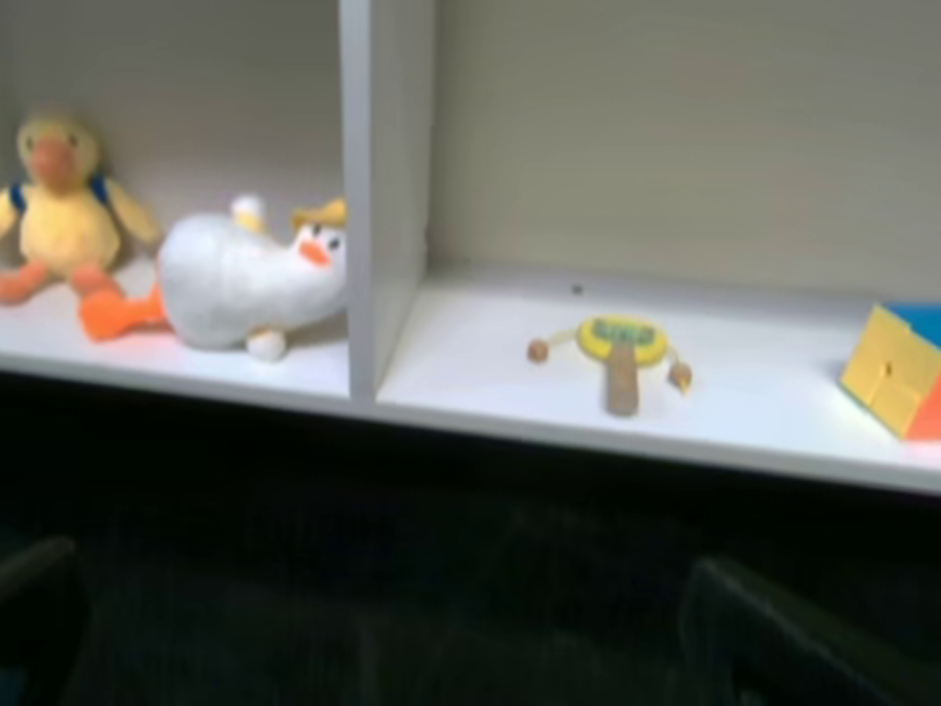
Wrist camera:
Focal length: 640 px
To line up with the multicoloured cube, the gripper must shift right.
